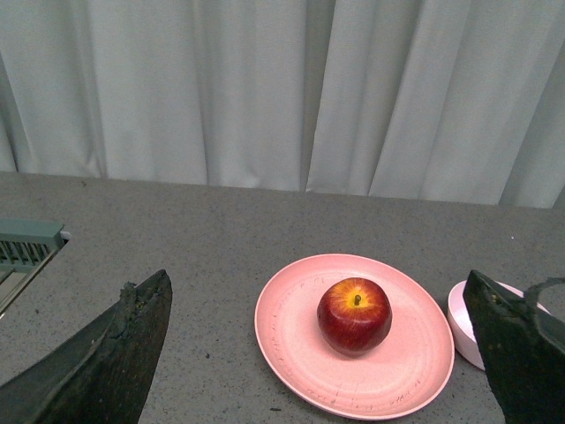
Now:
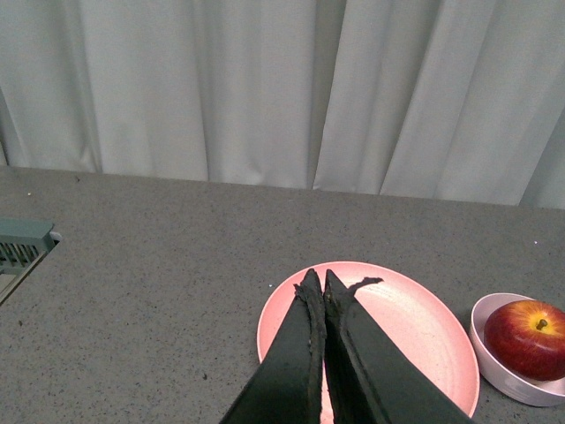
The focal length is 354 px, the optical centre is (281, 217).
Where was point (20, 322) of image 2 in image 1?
[37, 311]
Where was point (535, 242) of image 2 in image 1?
[512, 237]
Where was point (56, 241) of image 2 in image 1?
[66, 240]
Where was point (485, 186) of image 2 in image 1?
[466, 187]
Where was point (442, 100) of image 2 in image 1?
[423, 107]
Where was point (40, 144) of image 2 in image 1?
[48, 151]
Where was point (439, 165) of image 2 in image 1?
[422, 167]
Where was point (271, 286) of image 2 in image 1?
[267, 277]
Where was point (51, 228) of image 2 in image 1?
[61, 228]
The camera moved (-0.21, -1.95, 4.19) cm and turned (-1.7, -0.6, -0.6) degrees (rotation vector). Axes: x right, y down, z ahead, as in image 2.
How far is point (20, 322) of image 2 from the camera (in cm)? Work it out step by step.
Same point in image 1: (37, 311)
Lens distortion: small
Corrected for the turn = (37, 311) rotated by (1.7, 0.6, 0.6) degrees = (43, 297)
Parallax in y = 297 - 322 = -25 px
Pixels from centre = 297 - 217 = 80 px
Depth = (focal length × move down - pixels from centre × move ahead) / parallax = (354 × (-1.95) - 80 × 4.19) / (-25) = (-690.3 - 335.2) / (-25) = -1025.5 / (-25) = 41.0 cm
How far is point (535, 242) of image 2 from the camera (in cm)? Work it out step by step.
Same point in image 1: (512, 237)
Lens distortion: small
Corrected for the turn = (512, 237) rotated by (1.7, 0.6, 0.6) degrees = (517, 229)
Parallax in x = 517 - 535 = -18 px
Pixels from centre = 517 - 281 = 236 px
Depth = (focal length × move right - pixels from centre × move ahead) / parallax = (354 × (-0.21) - 236 × 4.19) / (-18) = (-74.34 - 988.84) / (-18) = -1063.18 / (-18) = 59.1 cm
